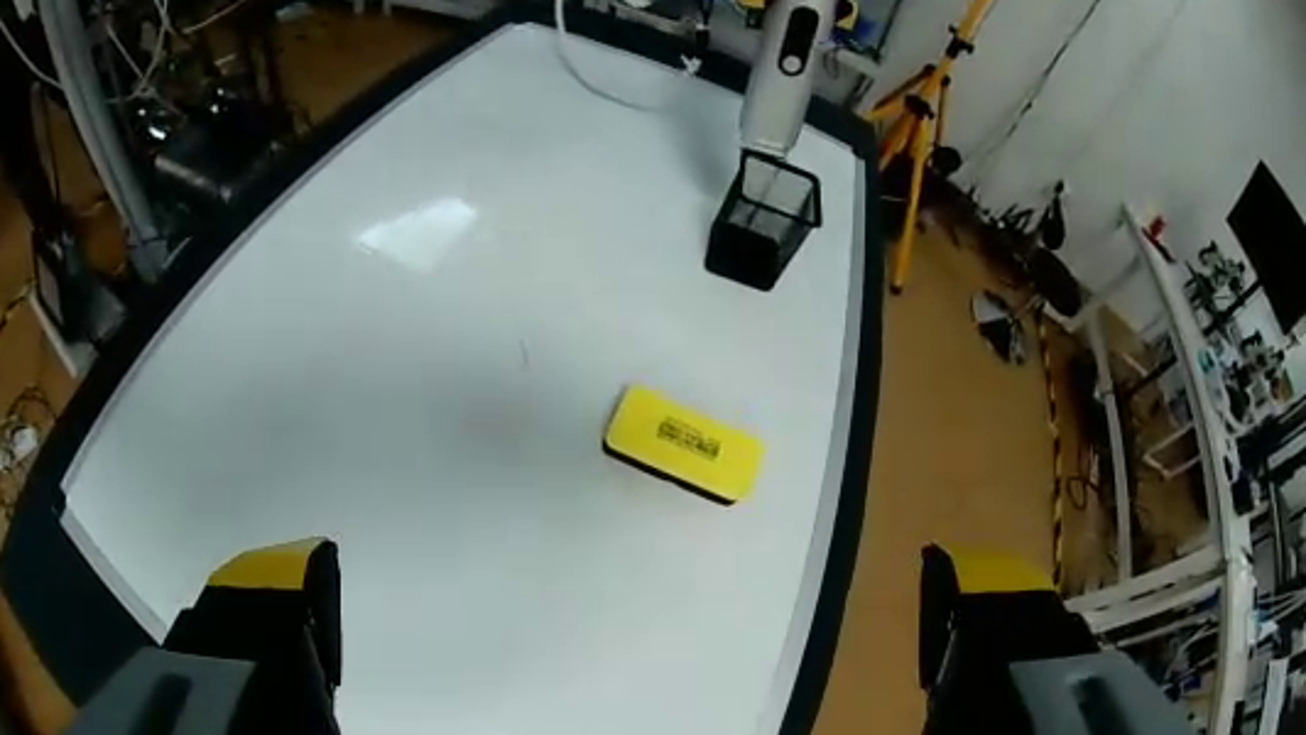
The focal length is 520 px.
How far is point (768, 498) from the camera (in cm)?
36.7
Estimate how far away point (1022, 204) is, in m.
2.119
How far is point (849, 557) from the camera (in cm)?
35.0
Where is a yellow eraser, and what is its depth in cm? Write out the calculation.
Position in the image: (670, 439)
Opposite edges: (613, 414), (754, 478)
Size in the image = √((754 − 613)² + (478 − 414)²) = 155 px
Actual size ≈ 10.9 cm
Depth = focal length × actual size / size in the image = 520 × 10.9 / 155 = 36.6 cm
